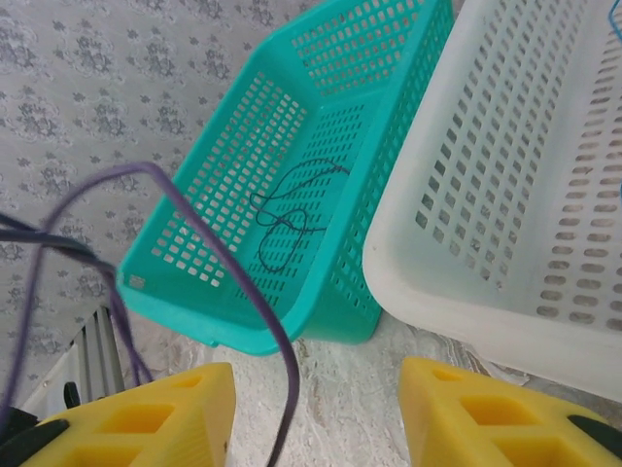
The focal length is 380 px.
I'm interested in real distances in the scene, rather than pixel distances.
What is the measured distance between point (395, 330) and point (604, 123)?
190mm

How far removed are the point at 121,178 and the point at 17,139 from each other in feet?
0.44

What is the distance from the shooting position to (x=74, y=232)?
1.873 ft

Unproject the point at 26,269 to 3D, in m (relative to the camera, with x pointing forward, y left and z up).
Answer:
(0.553, 0.420, -0.052)

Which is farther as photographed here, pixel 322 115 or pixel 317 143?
pixel 322 115

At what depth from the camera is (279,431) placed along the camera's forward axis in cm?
26.8

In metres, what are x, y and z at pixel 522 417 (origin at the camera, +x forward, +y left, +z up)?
(0.067, -0.037, -0.033)

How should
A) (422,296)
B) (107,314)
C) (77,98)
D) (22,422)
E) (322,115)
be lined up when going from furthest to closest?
(107,314) > (77,98) > (322,115) > (22,422) > (422,296)

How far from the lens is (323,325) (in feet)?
0.70

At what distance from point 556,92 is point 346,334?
215mm

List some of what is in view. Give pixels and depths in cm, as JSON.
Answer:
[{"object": "teal basket", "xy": [215, 195], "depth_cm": 41.1}]

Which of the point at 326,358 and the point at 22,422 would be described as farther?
the point at 22,422

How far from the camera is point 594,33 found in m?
0.28

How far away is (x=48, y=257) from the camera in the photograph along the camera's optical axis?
56.2cm

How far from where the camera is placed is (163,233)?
0.38 meters

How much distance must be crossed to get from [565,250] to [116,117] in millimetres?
577

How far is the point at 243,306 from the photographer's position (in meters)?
0.38

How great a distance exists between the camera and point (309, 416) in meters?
0.27
